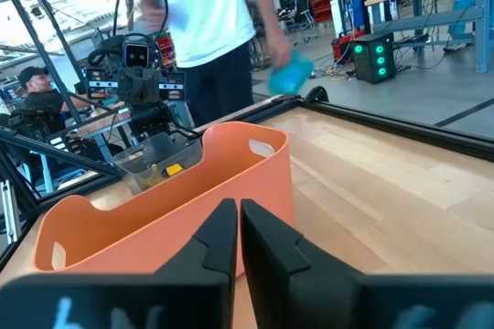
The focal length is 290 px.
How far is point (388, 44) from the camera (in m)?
3.205
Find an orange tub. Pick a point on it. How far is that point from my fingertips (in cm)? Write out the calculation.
Where the fingertips would meet: at (240, 211), depth ~ 10.9 cm
Orange tub: at (135, 246), depth ~ 23.7 cm
Ahead = object depth - fingertip depth = 23.7 - 10.9 = 12.8 cm
Right of the fingertips ~ -7.2 cm
Down from the fingertips ~ 5.0 cm
Distance = sqrt(ahead**2 + right**2 + down**2) = sqrt(12.8**2 + (-7.2)**2 + 5.0**2) = 15.5 cm
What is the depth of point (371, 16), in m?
3.543
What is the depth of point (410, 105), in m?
2.541
